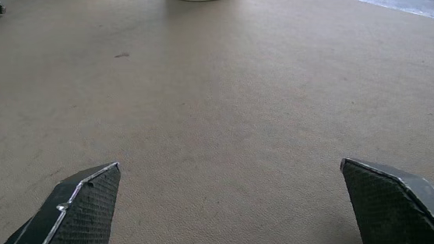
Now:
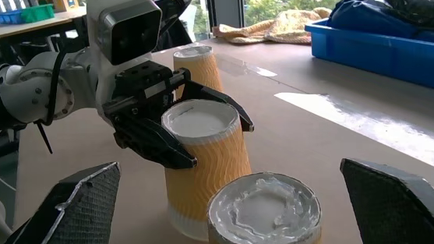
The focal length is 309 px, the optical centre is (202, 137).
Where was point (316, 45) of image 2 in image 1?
out of view
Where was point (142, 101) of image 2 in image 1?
out of view
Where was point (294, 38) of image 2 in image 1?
out of view
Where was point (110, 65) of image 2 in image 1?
out of view
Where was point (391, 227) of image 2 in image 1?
on the gripper
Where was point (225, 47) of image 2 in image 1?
out of view
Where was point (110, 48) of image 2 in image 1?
out of view
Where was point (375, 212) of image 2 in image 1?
on the gripper
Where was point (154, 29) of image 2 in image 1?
out of view
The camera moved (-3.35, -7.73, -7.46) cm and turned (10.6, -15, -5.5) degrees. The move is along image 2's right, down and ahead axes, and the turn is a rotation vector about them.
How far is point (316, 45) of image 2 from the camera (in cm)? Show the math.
Match in image 1: out of view, so can't triangulate
Depth by eye ≈ 57.9 cm
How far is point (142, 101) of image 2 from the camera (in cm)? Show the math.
Match in image 1: out of view, so can't triangulate
Depth by eye ≈ 23.2 cm
